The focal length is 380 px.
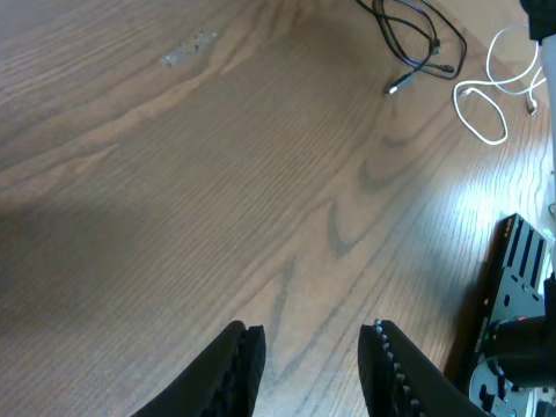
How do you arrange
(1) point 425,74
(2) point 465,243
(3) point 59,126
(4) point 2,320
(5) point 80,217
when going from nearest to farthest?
(4) point 2,320 < (5) point 80,217 < (3) point 59,126 < (2) point 465,243 < (1) point 425,74

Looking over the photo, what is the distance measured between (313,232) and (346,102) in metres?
0.19

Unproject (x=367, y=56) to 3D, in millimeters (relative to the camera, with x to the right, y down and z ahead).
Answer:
(129, -217, 526)

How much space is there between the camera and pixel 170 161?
350mm

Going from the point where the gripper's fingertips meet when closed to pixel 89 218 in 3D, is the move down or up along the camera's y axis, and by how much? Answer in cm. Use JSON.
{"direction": "up", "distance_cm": 2.6}

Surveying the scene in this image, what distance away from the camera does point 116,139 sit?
0.34 meters

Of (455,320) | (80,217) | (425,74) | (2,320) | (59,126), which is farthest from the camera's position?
(425,74)

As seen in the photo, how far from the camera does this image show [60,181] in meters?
0.31

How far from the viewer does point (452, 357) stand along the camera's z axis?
14.77 inches

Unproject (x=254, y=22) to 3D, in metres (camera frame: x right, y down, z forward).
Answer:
(-0.028, -0.229, 0.466)

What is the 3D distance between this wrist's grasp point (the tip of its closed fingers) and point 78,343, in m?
0.23

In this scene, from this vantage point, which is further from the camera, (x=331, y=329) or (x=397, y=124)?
(x=397, y=124)

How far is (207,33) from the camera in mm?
431

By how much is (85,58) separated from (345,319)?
1.117ft

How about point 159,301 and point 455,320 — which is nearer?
point 159,301

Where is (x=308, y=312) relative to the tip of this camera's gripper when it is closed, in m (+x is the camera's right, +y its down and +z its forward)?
(0.020, 0.060, 0.244)

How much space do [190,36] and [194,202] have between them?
0.20 m

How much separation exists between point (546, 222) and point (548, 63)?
0.35 meters

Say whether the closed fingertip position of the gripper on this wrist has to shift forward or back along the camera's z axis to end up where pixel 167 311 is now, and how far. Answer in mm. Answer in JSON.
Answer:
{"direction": "forward", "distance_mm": 203}

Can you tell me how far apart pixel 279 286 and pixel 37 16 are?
32.9 centimetres

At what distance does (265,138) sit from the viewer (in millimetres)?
400

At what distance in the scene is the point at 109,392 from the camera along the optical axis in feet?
0.87

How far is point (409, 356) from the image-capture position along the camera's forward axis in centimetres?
7.1

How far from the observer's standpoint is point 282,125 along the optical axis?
41.5 cm

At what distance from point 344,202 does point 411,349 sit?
334mm

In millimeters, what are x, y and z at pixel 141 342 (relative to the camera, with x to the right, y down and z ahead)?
(-98, 97, 283)

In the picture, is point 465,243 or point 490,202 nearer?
point 465,243
